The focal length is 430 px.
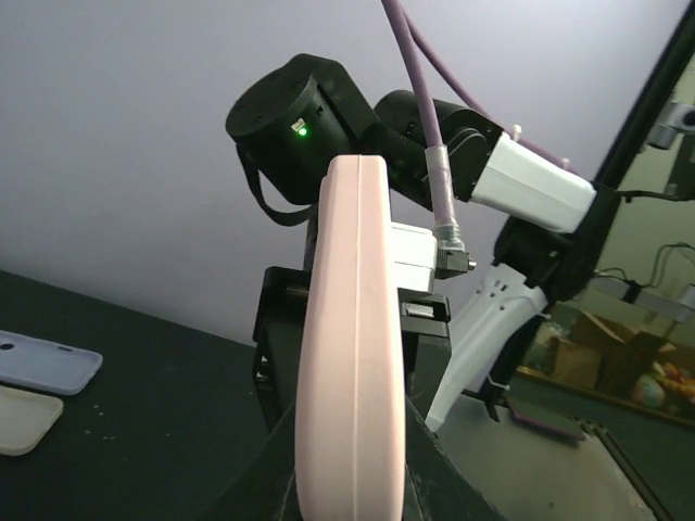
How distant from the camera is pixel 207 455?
50.7cm

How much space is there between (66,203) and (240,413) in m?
0.476

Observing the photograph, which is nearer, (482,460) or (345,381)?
(345,381)

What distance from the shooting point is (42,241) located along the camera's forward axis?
2.456ft

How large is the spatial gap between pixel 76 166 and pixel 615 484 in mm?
1060

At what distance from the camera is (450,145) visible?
26.6cm

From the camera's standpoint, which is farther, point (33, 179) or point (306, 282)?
point (33, 179)

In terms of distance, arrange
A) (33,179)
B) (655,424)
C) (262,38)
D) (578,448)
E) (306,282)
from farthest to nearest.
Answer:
1. (655,424)
2. (578,448)
3. (33,179)
4. (262,38)
5. (306,282)

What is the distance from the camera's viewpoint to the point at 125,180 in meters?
0.711

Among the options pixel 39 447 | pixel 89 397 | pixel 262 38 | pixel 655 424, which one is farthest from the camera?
pixel 655 424

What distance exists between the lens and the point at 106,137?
687 millimetres

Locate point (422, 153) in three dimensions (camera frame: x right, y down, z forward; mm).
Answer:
(45, -68, 262)

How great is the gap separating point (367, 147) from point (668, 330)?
3726 millimetres

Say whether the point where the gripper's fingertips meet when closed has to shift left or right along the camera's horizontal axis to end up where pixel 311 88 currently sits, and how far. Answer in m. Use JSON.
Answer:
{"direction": "left", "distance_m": 0.020}

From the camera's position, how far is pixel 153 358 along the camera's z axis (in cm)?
62.6

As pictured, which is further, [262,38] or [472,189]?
[262,38]

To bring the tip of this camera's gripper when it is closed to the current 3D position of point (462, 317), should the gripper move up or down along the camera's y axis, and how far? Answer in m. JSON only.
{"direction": "down", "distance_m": 0.027}

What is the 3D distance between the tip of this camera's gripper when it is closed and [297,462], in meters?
0.037

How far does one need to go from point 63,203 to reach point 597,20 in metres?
0.903

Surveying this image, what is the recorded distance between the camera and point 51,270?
2.515 ft

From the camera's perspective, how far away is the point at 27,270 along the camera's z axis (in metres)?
0.767

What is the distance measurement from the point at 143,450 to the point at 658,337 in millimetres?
3672

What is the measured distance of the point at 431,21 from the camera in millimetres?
629

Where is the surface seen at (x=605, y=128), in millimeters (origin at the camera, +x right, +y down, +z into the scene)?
(411, -216, 676)

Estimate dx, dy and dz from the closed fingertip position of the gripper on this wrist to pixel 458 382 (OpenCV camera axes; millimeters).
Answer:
(120, 97, 370)

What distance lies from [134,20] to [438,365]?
0.692 meters

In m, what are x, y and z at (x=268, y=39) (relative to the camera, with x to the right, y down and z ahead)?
(-0.121, -0.338, 0.639)
